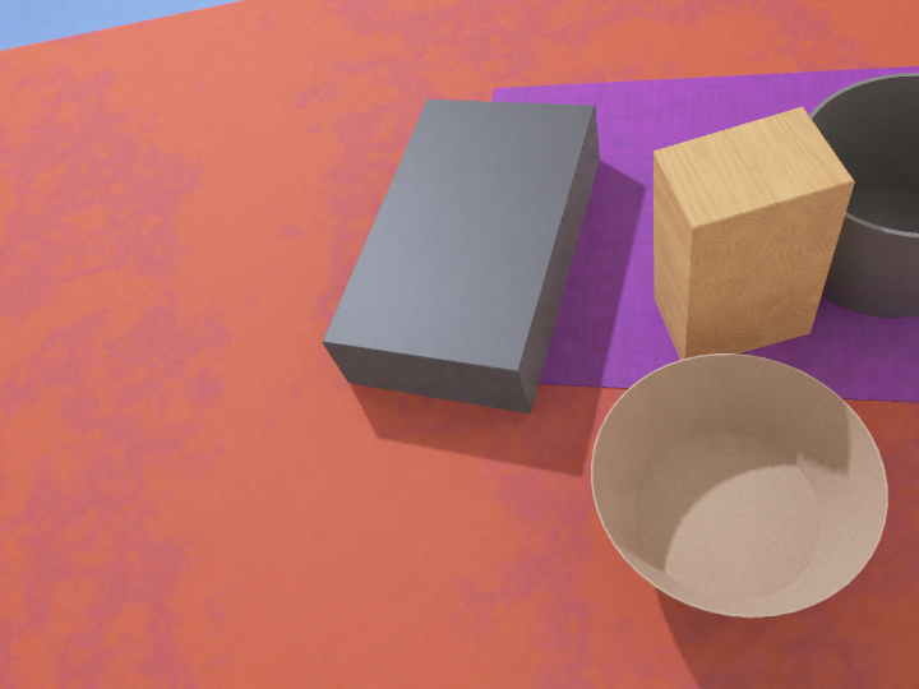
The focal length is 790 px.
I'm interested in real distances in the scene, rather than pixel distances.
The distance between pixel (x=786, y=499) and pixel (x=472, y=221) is 10.7 in.
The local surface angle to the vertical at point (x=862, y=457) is 17°.
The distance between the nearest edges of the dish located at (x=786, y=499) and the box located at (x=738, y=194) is 1.1 in.
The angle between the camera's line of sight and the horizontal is 55°.
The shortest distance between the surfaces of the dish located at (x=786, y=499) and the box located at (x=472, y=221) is 2.5 in.
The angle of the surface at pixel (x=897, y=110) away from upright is 3°.
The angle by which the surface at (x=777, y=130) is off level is 0°.
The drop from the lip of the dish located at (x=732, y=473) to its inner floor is 2.2 in.
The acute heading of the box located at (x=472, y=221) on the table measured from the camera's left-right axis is 73°.
